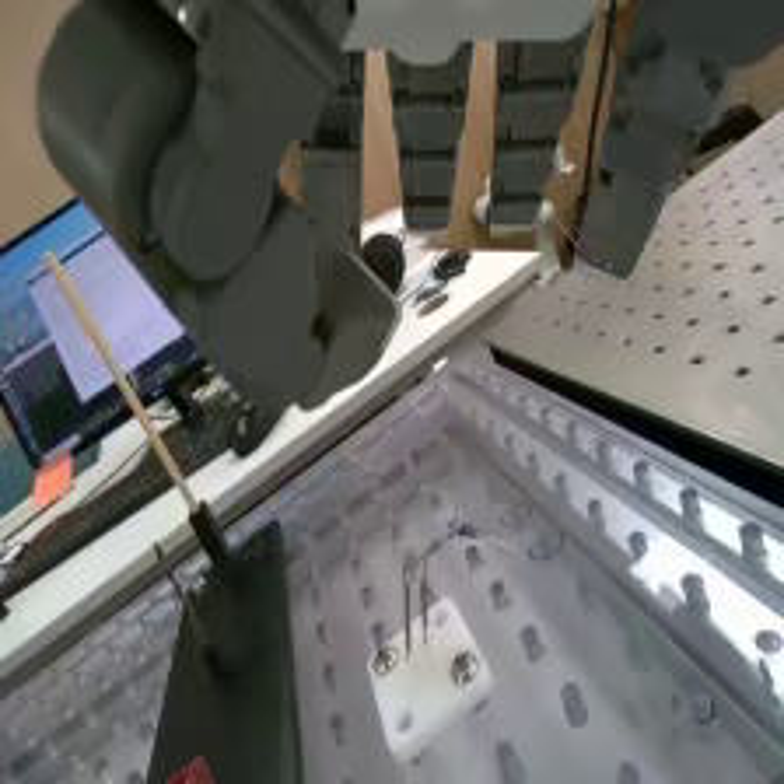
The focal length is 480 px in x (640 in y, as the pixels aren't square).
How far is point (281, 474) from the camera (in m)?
0.692
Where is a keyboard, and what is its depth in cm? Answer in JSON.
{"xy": [194, 446], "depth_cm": 84.1}
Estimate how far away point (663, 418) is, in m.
0.229
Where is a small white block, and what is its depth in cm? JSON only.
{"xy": [421, 698], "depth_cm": 17.0}
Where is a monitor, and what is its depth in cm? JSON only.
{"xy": [57, 397], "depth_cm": 94.2}
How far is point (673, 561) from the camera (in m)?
0.169
